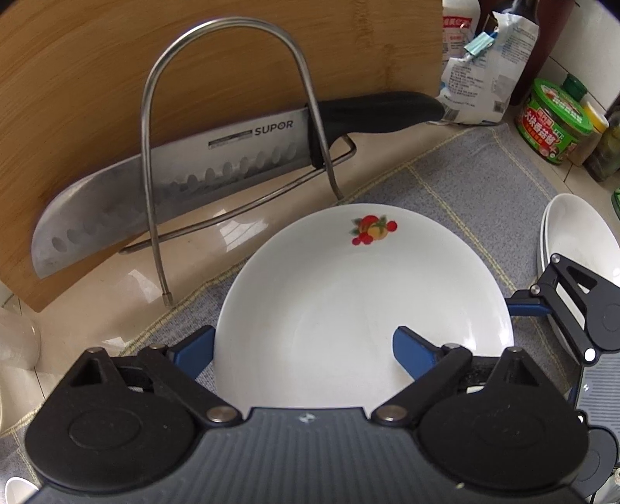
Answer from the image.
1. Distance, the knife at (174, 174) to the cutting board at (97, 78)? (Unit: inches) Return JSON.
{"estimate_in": 2.5}
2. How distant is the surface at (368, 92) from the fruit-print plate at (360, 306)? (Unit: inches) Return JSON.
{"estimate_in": 5.6}
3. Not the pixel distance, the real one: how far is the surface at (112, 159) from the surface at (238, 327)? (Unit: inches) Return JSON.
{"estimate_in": 4.2}
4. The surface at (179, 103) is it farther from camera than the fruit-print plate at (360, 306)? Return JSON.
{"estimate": false}
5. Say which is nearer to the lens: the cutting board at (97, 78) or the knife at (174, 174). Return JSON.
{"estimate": "cutting board"}
